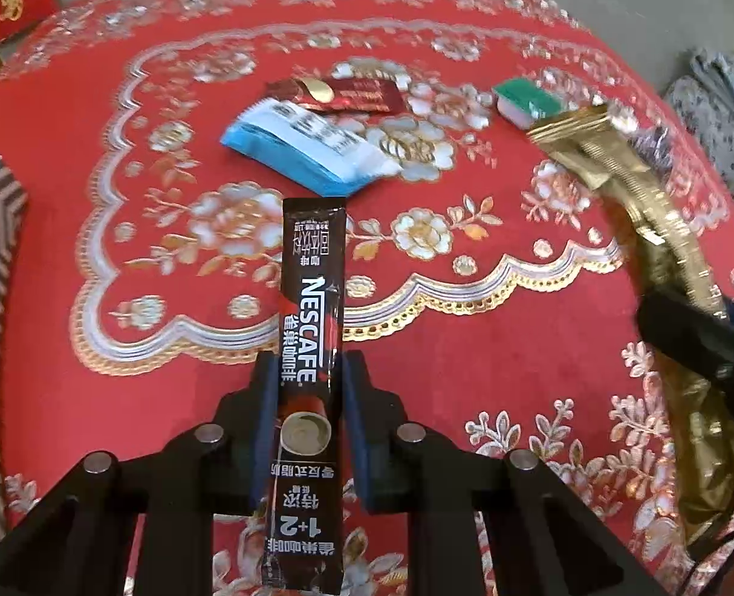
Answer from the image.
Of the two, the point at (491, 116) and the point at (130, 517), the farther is the point at (491, 116).
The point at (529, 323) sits 6.5 inches from the camera.
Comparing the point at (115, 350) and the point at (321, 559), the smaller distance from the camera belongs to the point at (321, 559).
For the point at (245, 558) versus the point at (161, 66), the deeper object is the point at (161, 66).
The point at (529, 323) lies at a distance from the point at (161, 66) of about 12.1 inches.
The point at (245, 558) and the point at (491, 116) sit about 11.2 inches from each other.
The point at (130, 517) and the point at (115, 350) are 3.7 inches apart.
